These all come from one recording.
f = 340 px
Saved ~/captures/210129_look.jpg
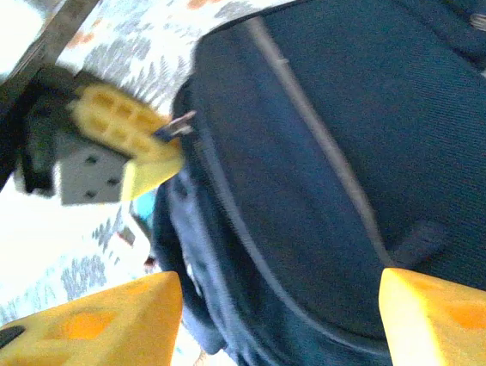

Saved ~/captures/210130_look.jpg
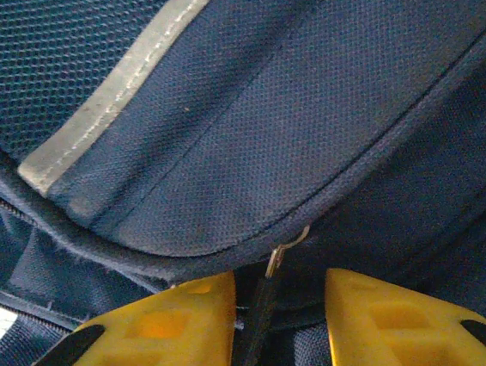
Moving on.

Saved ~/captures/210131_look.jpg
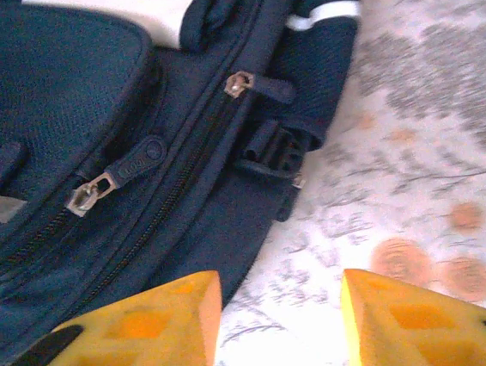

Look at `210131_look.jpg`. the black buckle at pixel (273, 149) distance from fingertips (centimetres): 10
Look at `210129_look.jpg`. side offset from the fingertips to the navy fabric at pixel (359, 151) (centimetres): right by 4
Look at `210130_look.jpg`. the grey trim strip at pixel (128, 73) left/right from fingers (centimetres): left by 4
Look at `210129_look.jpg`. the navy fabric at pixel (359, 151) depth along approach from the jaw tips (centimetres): 9
